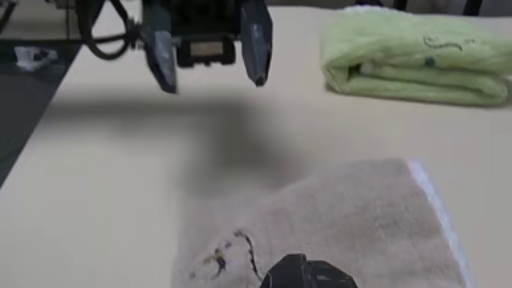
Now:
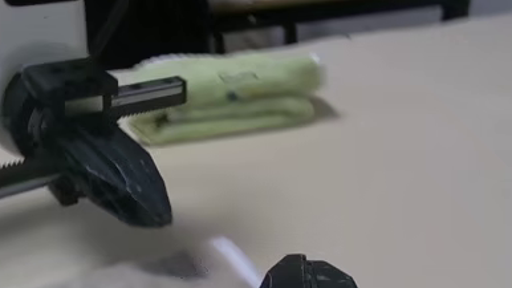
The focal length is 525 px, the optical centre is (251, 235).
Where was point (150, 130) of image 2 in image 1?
[342, 78]
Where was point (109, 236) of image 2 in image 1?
[291, 170]
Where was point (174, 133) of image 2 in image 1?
[362, 85]
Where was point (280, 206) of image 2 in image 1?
[456, 184]
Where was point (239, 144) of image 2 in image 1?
[423, 111]
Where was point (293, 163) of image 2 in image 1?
[475, 145]
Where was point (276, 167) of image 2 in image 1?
[457, 144]
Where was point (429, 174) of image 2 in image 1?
out of view
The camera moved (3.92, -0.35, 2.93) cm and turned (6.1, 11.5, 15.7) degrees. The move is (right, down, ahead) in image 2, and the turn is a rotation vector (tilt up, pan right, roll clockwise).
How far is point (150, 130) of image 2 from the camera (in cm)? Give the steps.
Match in image 1: (342, 78)
Lens distortion: small
Without the rotation = (342, 78) rotated by (-6.1, -11.5, -15.7) degrees = (199, 134)
Disparity in x = 199 - 150 = 49 px
Pixels from centre = 199 - 251 = -52 px
Depth = (focal length * move right - pixels from centre * move ahead) / disparity = (525 * 3.92 - (-52) * 2.93) / 49 = (2058 - (-152.36)) / 49 = 2210.36 / 49 = 45.1 cm
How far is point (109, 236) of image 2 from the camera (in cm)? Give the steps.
Match in image 1: (291, 170)
Lens distortion: small
Without the rotation = (291, 170) rotated by (-6.1, -11.5, -15.7) degrees = (175, 231)
Disparity in x = 175 - 109 = 66 px
Pixels from centre = 175 - 251 = -76 px
Depth = (focal length * move right - pixels from centre * move ahead) / disparity = (525 * 3.92 - (-76) * 2.93) / 66 = (2058 - (-222.68)) / 66 = 2280.68 / 66 = 34.6 cm
